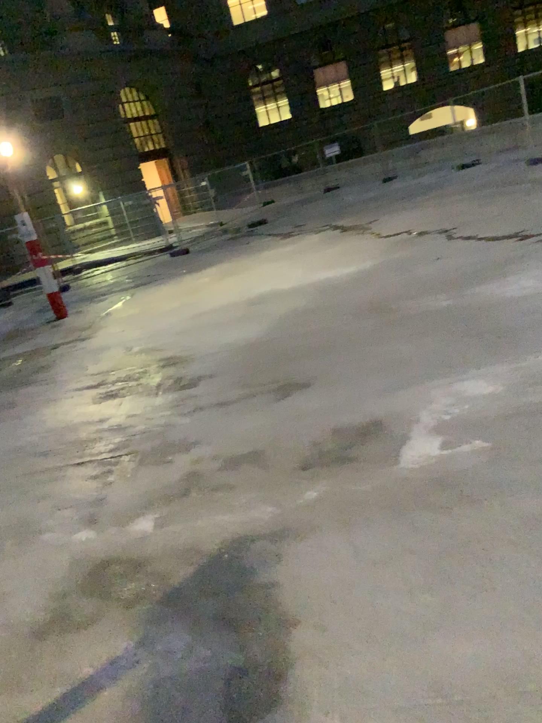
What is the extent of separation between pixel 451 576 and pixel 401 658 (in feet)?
1.33

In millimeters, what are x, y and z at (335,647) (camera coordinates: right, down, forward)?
(220, 972, 1996)

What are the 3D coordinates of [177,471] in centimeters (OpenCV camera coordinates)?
(-55, 71, 360)

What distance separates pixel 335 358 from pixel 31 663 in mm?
3127

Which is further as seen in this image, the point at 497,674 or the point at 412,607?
the point at 412,607

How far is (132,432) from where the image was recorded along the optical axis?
443 centimetres

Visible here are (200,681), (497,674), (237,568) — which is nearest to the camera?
(497,674)

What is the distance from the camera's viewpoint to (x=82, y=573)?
281 cm

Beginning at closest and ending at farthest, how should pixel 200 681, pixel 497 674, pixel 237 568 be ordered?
pixel 497 674 → pixel 200 681 → pixel 237 568

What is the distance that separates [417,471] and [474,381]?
107 cm

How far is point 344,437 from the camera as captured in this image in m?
3.47

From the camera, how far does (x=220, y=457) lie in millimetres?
3641

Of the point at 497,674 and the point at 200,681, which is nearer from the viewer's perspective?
the point at 497,674

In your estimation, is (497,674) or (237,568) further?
(237,568)

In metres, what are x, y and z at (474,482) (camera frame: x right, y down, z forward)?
(0.92, 0.58, 2.69)

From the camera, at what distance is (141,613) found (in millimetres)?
2422

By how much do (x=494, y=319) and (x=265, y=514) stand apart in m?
2.76

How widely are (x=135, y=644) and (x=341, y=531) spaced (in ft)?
3.09

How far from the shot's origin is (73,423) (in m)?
4.93

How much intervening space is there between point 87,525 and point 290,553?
1.28 m

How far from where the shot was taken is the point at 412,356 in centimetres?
445

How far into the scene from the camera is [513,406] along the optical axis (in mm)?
3277

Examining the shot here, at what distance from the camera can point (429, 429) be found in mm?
3297
